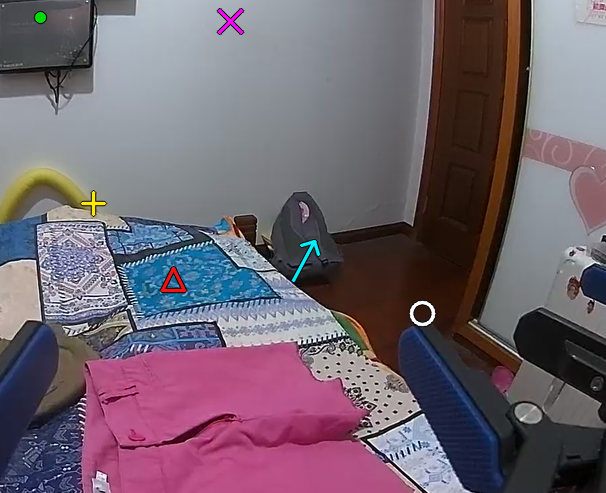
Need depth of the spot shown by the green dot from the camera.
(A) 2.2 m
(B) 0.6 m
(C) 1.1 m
C
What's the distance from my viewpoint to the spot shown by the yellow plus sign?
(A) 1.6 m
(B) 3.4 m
A
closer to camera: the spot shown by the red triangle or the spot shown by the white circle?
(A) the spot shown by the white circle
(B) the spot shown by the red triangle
B
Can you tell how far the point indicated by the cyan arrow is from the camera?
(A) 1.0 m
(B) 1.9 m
B
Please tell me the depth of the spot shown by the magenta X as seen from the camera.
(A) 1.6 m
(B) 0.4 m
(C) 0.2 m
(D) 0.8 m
A
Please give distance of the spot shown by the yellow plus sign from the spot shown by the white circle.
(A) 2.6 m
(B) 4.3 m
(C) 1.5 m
C
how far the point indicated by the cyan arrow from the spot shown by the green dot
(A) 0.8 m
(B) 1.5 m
B
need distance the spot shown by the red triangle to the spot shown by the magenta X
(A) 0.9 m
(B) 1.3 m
B
